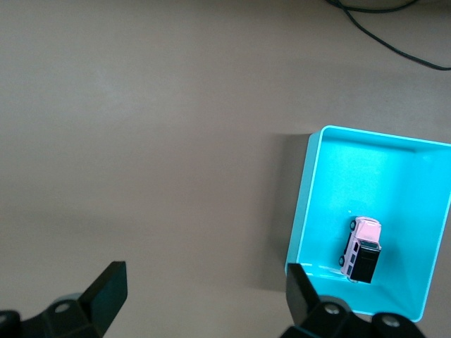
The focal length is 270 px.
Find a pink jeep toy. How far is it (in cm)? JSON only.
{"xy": [359, 260], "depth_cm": 52.9}
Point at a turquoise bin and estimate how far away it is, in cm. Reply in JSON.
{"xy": [390, 179], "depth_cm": 55.8}
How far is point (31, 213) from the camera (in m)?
0.578
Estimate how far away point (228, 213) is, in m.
0.572
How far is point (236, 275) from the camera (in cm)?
58.5
